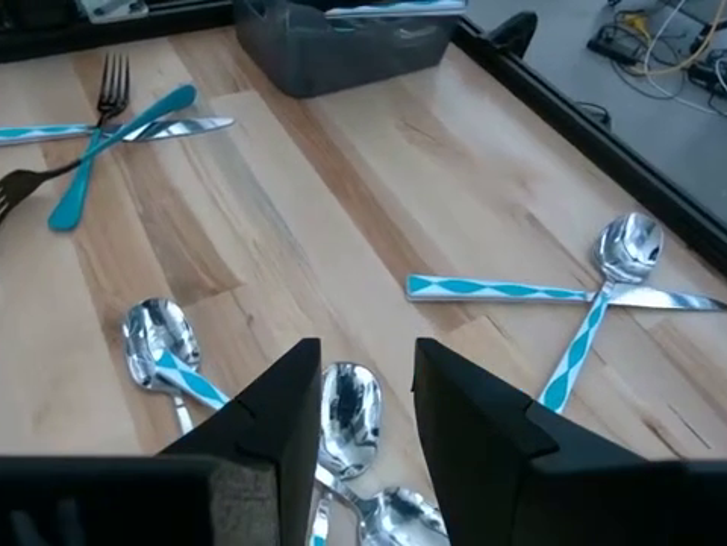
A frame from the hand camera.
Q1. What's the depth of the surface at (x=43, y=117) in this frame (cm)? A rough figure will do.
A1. Approximately 36 cm

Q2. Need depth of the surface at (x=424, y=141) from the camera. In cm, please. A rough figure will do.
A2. Approximately 41 cm

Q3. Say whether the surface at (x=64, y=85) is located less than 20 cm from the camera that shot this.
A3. No

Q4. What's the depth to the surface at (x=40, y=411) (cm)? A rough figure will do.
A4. Approximately 23 cm

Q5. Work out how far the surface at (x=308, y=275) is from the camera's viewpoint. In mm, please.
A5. Approximately 313 mm

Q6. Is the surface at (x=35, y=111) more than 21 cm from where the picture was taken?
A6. Yes

